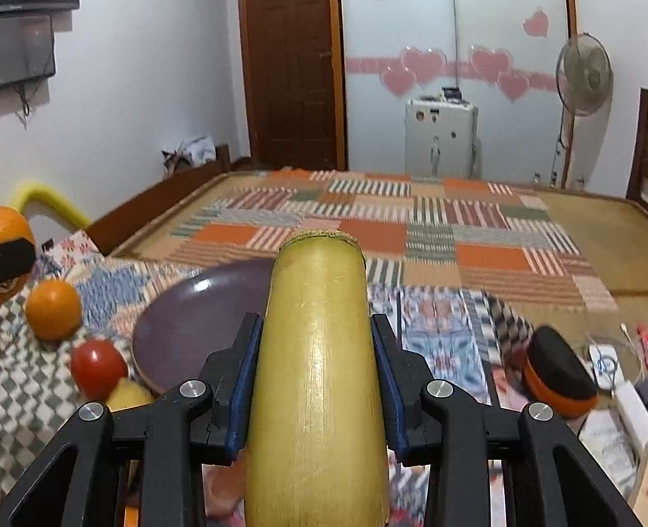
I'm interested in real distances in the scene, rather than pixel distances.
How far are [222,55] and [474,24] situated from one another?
191.0cm

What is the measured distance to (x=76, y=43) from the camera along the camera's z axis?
100.6 centimetres

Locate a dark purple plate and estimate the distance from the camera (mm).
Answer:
(195, 323), 289 mm

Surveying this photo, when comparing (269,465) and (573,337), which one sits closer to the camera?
(269,465)

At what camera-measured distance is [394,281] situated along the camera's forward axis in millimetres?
683

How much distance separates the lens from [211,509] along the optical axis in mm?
144

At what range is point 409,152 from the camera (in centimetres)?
169.0

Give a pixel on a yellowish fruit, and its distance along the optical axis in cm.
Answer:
[131, 395], 18.6 cm

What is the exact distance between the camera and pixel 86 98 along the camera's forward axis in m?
1.175

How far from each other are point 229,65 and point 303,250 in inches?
115.96

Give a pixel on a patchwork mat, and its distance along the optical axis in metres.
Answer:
(405,228), 0.887 metres

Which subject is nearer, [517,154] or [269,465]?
[269,465]

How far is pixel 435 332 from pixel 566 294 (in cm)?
52.2

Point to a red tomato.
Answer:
(99,367)

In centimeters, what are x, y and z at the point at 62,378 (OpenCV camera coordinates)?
(-22.5, 10.5, 22.2)

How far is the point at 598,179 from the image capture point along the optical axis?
1.416 m

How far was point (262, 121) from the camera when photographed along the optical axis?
8.867ft

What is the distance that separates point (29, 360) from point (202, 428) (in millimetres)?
317

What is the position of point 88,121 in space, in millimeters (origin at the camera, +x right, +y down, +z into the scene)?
(-1097, -644, 1222)

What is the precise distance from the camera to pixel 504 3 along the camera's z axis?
1.370 metres

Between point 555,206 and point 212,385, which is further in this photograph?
point 555,206
